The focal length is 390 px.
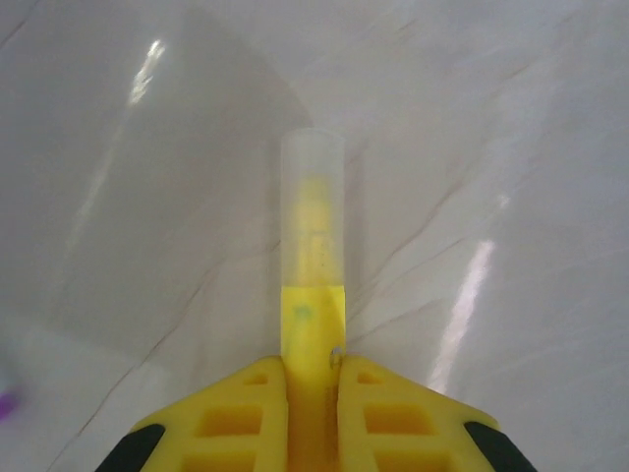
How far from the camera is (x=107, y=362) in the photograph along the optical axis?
0.301ft

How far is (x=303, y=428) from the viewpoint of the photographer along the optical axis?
7.9 cm

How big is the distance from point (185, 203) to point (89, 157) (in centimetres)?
2.7

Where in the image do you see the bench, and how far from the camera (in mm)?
(511,147), 97 mm

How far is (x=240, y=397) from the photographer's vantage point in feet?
0.236

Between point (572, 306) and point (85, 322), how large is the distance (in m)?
0.120

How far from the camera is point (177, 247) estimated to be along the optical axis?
94 mm

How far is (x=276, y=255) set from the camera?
0.094 meters

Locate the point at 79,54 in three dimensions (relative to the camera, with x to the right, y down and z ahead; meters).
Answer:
(-0.058, -0.046, 0.097)

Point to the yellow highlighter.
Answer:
(313,319)

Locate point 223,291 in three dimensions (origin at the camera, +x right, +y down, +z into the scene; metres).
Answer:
(-0.021, 0.013, 0.093)

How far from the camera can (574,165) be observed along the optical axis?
97 millimetres

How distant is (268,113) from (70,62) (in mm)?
52

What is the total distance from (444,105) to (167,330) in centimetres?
8.9

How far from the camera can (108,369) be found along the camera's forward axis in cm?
9.2

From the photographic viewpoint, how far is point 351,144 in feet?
0.316
